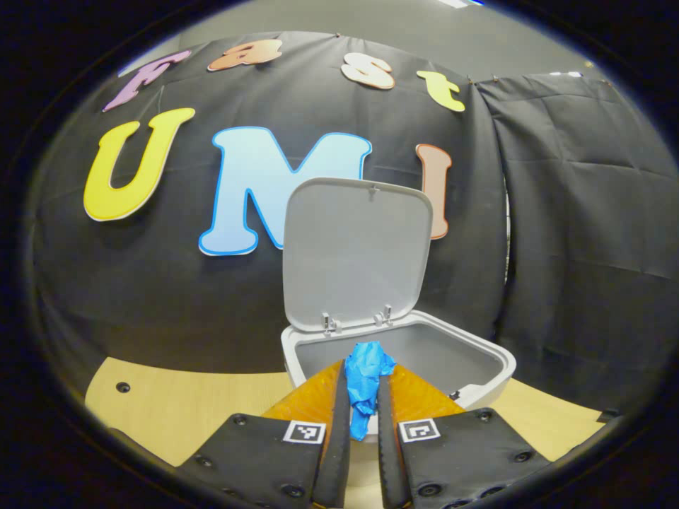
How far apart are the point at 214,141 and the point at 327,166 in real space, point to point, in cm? My estimate is 28.7 centimeters.
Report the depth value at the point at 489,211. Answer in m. The camera is 0.745 meters from the point at 489,211.
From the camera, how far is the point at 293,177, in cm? About 47.4 centimeters from the camera.
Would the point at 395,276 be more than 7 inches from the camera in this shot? yes
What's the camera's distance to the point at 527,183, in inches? It's 25.8 inches away.
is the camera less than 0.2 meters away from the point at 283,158 no
